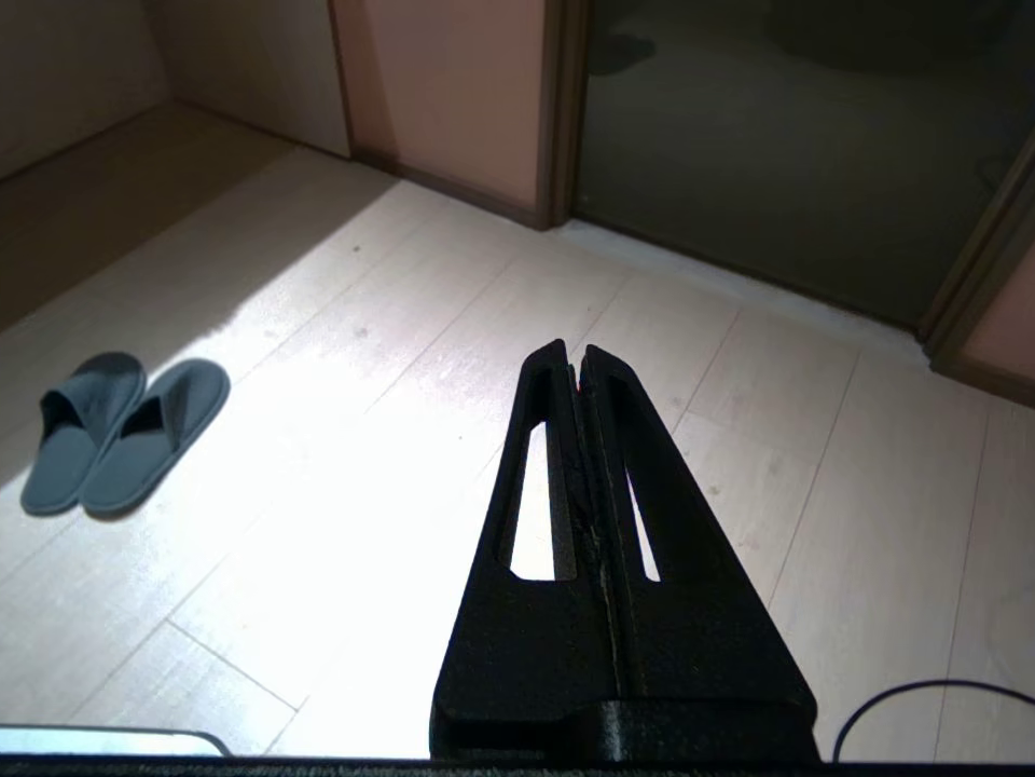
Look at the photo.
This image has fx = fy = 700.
physical length of the slipper located at [84, 406]	26 cm
width (the slipper located at [84, 406])	10 cm
distance camera to the slipper located at [84, 406]	94 cm
